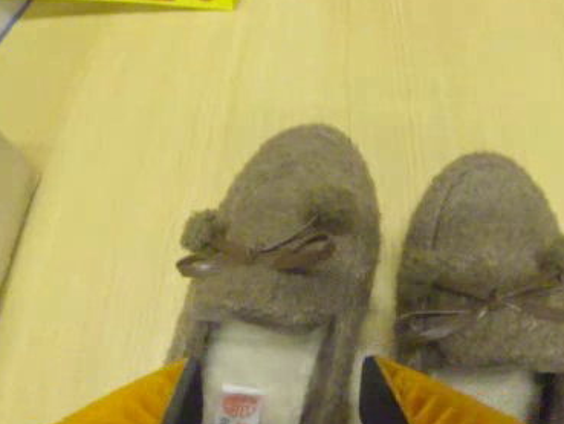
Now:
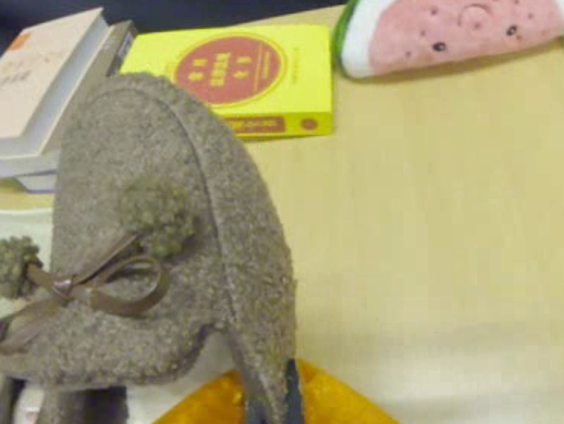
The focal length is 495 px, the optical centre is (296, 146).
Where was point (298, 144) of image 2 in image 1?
[189, 18]
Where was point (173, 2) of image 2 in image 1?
out of view
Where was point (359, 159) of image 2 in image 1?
[253, 43]
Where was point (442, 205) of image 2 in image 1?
[346, 109]
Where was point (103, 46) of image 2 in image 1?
out of view
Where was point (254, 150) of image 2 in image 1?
[131, 25]
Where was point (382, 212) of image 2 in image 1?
[261, 106]
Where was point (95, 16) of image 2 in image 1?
out of view
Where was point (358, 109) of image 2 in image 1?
out of view
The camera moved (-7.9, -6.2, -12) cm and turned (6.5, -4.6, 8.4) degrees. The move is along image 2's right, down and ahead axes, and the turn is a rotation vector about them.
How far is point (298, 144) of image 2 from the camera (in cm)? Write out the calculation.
In image 1: (189, 18)
Lens distortion: too large to triangulate
Estimated depth ≈ 54.4 cm
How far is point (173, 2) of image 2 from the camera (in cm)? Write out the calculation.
In image 1: out of view, so can't triangulate
Estimated depth ≈ 82.9 cm
